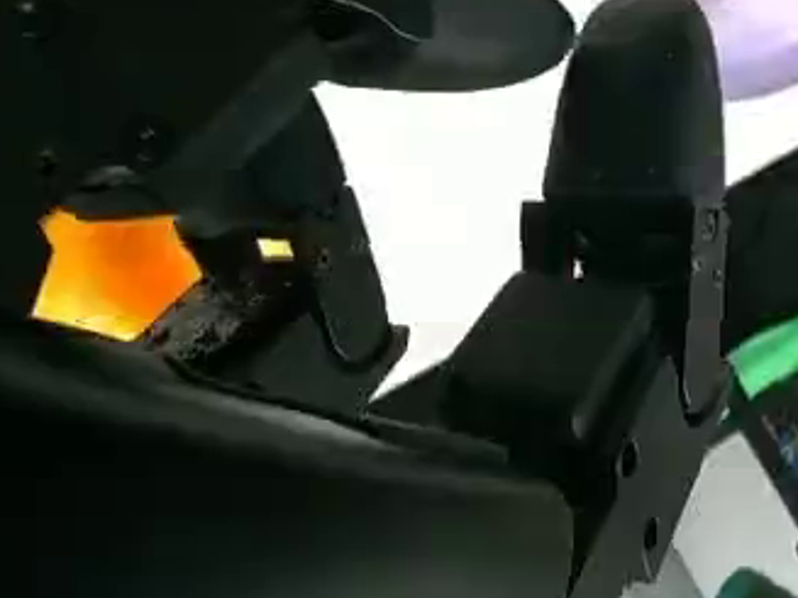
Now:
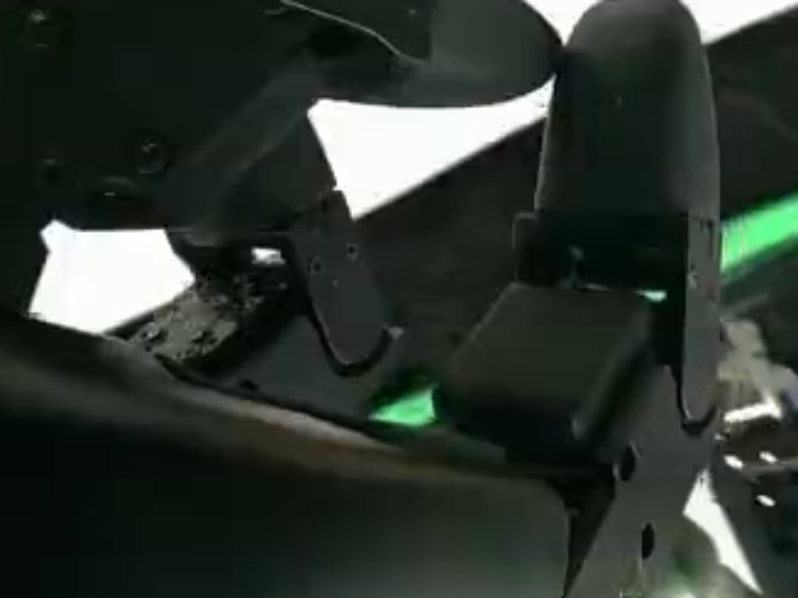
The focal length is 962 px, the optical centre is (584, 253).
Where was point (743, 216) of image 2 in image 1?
out of view
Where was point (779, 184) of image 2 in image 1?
out of view
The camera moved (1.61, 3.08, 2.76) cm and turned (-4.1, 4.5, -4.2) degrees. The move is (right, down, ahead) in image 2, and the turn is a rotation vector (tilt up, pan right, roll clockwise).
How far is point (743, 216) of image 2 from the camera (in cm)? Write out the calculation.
Match in image 1: out of view, so can't triangulate
Depth by eye ≈ 95.0 cm
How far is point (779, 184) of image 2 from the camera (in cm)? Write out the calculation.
Match in image 1: out of view, so can't triangulate
Depth by eye ≈ 96.8 cm
